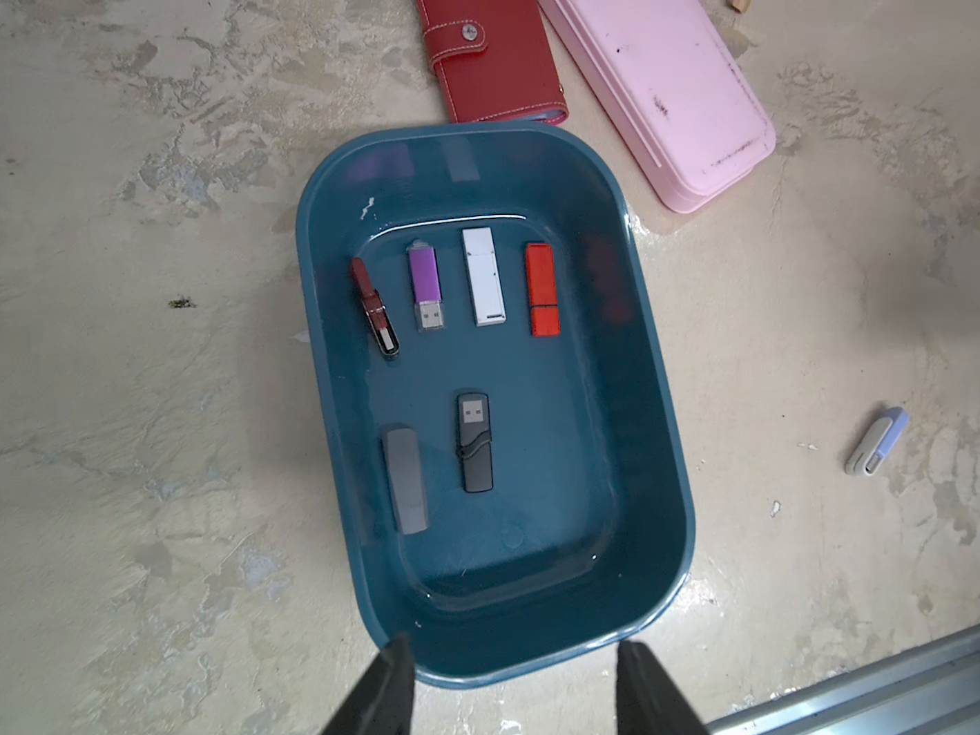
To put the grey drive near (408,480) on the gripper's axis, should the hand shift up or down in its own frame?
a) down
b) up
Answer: a)
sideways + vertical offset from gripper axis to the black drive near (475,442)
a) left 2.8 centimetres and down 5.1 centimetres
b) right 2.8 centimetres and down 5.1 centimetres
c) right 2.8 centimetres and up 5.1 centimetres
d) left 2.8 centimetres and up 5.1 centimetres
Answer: a)
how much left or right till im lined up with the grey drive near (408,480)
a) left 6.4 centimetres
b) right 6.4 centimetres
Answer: a)
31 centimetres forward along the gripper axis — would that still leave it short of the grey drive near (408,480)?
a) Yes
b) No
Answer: b)
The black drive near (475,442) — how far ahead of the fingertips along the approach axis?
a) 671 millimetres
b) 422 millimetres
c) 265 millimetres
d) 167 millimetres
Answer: d)
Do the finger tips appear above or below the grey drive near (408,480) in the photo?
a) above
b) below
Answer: b)
